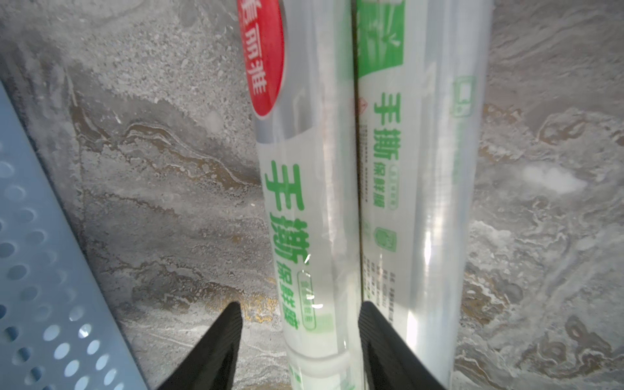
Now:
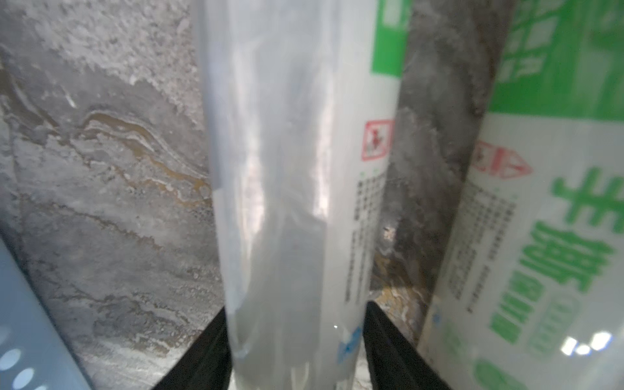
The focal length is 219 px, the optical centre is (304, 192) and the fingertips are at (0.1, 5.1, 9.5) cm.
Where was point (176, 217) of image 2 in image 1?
[188, 190]
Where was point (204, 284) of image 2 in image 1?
[211, 240]
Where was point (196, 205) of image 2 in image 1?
[201, 179]
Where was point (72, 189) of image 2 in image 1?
[118, 181]
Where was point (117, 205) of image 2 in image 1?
[148, 188]
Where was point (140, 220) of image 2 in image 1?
[164, 196]
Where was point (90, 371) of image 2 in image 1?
[130, 336]
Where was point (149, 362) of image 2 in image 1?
[174, 320]
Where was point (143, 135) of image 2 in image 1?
[164, 134]
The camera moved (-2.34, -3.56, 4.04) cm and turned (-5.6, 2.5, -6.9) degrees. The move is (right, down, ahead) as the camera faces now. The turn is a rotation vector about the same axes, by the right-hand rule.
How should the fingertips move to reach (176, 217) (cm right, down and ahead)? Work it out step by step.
Same point in image 1: (188, 190)
Lens distortion: small
Without the rotation = (188, 190) rotated by (5.6, -2.5, 6.9) degrees = (177, 153)
Shift in y = 153 − 217 = -64 px
Pixels from centre = 153 − 192 = -39 px
Depth = (focal length × move down − pixels from centre × move ahead) / shift = (219 × (-3.56) − (-39) × 4.04) / (-64) = (-779.64 − (-157.56)) / (-64) = -622.08 / (-64) = 9.7 cm
Right of the camera = (x − centre x) × depth / focal length = (176 − 304) × 9.7 / 219 = -5.7 cm
Down from the camera = (y − centre y) × depth / focal length = (217 − 192) × 9.7 / 219 = 1.1 cm
Offset = (right, down, depth) − fingertips = (-5.7, 1.1, 9.7) − (0.1, 5.1, 9.5) = (-5.8, -4.0, 0.2) cm
Is that point where the fingertips would close? no
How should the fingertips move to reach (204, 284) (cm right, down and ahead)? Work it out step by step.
Same point in image 1: (211, 240)
Lens distortion: small
Without the rotation = (211, 240) rotated by (5.6, -2.5, 6.9) degrees = (197, 207)
Shift in y = 207 − 284 = -77 px
Pixels from centre = 207 − 192 = 15 px
Depth = (focal length × move down − pixels from centre × move ahead) / shift = (219 × (-3.56) − 15 × 4.04) / (-77) = (-779.64 − 60.6) / (-77) = -840.24 / (-77) = 10.9 cm
Right of the camera ≈ -5.0 cm
Down from the camera ≈ 4.3 cm
Offset = (right, down, depth) − fingertips = (-5.0, 4.3, 10.9) − (0.1, 5.1, 9.5) = (-5.1, -0.8, 1.4) cm
Is that point where the fingertips would close? no
